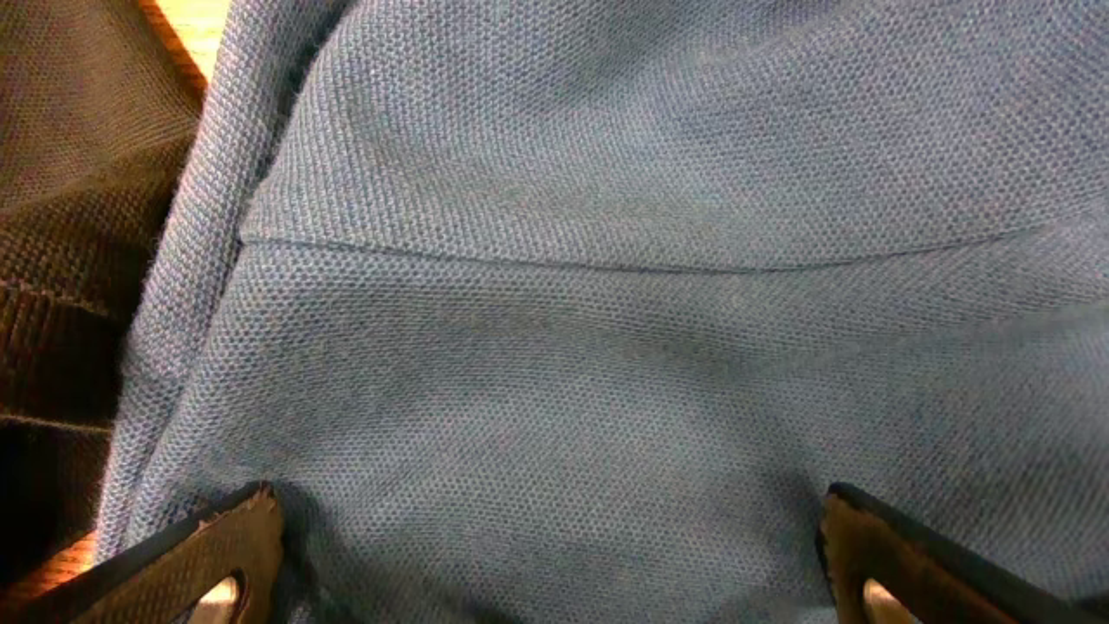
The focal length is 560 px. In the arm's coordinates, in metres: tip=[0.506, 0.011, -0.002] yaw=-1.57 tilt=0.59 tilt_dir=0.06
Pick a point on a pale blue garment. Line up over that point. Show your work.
Pale blue garment: at (633, 266)
Where the gripper would land: (550, 509)
Error right in the picture ≈ 0.014 m
Error up in the picture ≈ 0.041 m
Picture right, in the arm's axes = (cos(yaw), sin(yaw)) = (cos(-1.57), sin(-1.57)) = (0.001, -1.000)
Picture up, in the arm's axes = (-sin(yaw), cos(yaw)) = (1.000, 0.001)
Move = error right · picture right + error up · picture up = 0.014 · (0.001, -1.000) + 0.041 · (1.000, 0.001) = (0.041, -0.014) m
New position = tip + move = (0.506, 0.011) + (0.041, -0.014) = (0.547, -0.003) m
Distance to move = √(0.041² + (-0.014)²) = 0.043 m
Lined up before the move (within 0.02 m)? 0.043 ≥ 0.02, so no
